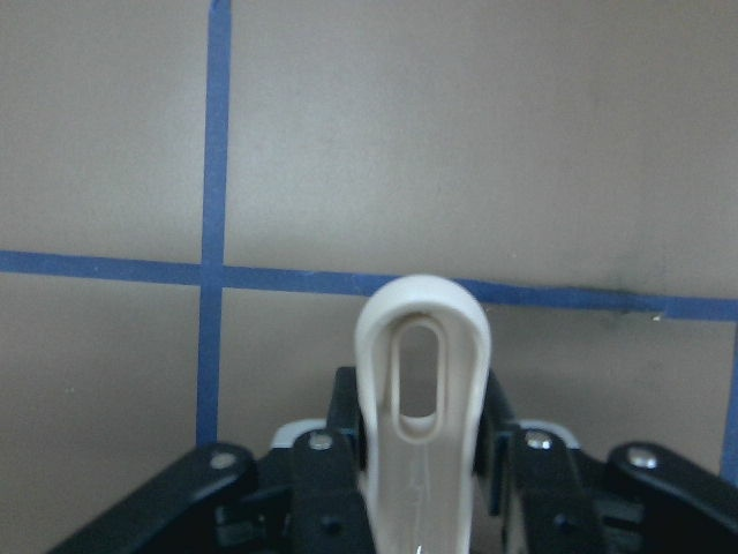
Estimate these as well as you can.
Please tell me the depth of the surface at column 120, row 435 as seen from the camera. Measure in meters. 0.243 meters
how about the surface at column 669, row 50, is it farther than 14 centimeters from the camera Yes
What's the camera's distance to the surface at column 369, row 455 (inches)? 5.3 inches
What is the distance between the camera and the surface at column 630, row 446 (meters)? 0.108 meters
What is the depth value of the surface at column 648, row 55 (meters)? 0.225 meters
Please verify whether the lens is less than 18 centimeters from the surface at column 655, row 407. No
